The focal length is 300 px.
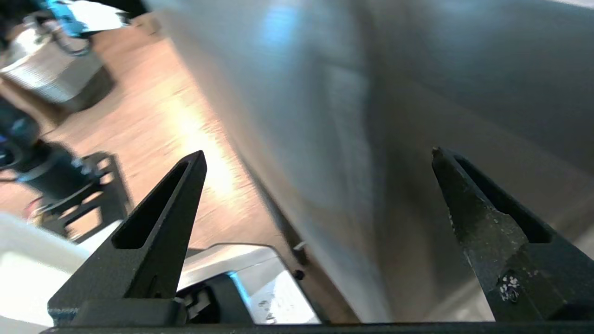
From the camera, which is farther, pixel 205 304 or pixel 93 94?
pixel 93 94

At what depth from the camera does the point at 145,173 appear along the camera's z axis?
125.3 centimetres

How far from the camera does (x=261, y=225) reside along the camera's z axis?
0.942 metres

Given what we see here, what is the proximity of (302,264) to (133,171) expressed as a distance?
89.5 cm

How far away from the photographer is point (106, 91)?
6.015 ft

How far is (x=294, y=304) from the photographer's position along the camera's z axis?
1.875 ft

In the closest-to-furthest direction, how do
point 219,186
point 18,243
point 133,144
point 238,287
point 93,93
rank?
point 18,243 < point 238,287 < point 219,186 < point 133,144 < point 93,93

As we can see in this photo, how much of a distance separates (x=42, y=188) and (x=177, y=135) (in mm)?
938

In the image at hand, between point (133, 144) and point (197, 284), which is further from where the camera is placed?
point (133, 144)

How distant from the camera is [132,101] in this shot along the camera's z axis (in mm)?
1685

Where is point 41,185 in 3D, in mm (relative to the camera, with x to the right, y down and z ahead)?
(-397, 27, 455)

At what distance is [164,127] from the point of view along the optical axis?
1.431 m

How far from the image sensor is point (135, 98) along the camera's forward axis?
1706 mm

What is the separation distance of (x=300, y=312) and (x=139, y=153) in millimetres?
1131

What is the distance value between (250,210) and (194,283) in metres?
0.380

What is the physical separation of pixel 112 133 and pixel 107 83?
0.522 m

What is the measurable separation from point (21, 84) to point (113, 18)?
6.000 feet

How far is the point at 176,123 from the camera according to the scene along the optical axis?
142.6 centimetres

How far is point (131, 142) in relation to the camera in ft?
4.708

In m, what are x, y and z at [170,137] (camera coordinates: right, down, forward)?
(-0.589, -0.142, 1.368)

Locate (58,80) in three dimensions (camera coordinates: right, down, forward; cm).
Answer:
(-131.7, -47.7, 161.7)

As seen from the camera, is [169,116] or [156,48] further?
[156,48]

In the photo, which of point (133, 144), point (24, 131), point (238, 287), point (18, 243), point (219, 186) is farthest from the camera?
point (133, 144)
